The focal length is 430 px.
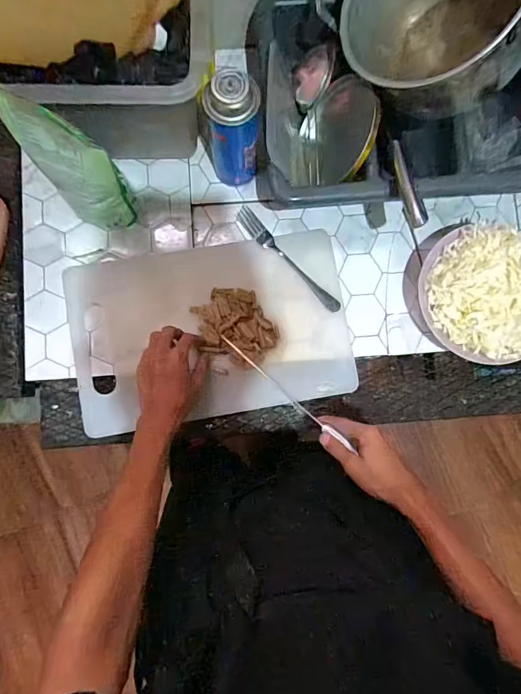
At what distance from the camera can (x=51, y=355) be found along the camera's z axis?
0.622m

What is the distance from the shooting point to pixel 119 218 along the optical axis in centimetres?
60.6

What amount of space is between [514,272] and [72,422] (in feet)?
2.128

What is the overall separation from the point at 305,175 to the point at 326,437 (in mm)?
381

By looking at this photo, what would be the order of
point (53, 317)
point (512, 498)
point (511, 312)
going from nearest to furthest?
point (511, 312), point (53, 317), point (512, 498)

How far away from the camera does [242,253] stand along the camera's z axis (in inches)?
25.44

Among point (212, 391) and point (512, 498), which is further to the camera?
point (512, 498)

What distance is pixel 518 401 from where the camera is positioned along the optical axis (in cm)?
64.2

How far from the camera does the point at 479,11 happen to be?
54.9 centimetres

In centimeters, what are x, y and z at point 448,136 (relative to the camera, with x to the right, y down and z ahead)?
(24.8, -27.8, 56.4)

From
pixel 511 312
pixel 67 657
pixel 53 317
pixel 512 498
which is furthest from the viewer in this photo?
pixel 512 498

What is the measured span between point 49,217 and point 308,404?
0.476 metres

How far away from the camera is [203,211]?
0.651 meters

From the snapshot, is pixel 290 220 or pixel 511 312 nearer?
pixel 511 312

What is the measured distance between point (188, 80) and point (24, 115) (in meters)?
0.184

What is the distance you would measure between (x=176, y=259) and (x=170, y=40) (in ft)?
0.923

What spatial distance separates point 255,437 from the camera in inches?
24.64

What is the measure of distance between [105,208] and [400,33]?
1.560ft

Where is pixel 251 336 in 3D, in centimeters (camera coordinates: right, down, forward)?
(-1.3, -1.5, 61.3)

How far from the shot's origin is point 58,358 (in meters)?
0.622

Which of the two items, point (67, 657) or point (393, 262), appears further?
point (393, 262)

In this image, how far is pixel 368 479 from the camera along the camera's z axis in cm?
47.4

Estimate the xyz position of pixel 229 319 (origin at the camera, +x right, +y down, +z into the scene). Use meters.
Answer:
(-0.045, -0.040, 0.613)
